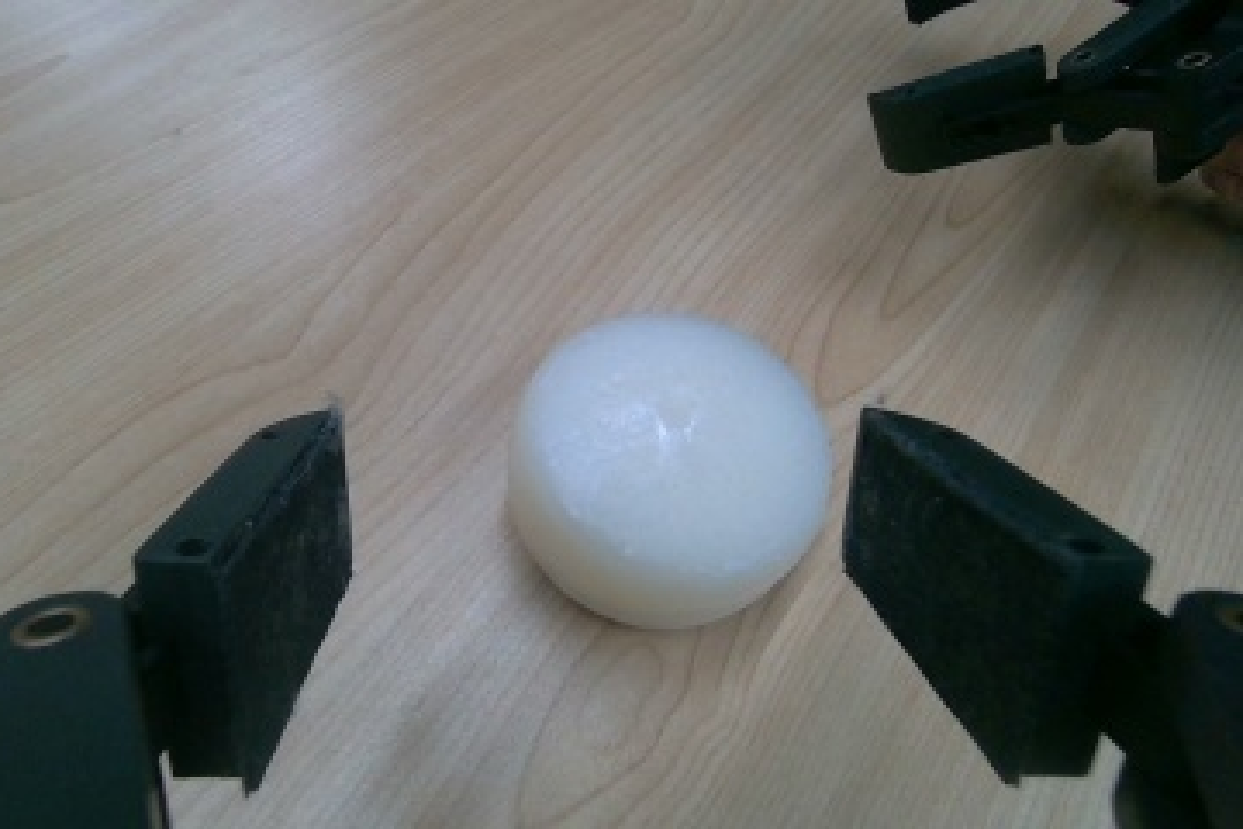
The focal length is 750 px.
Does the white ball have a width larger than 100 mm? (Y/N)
N.
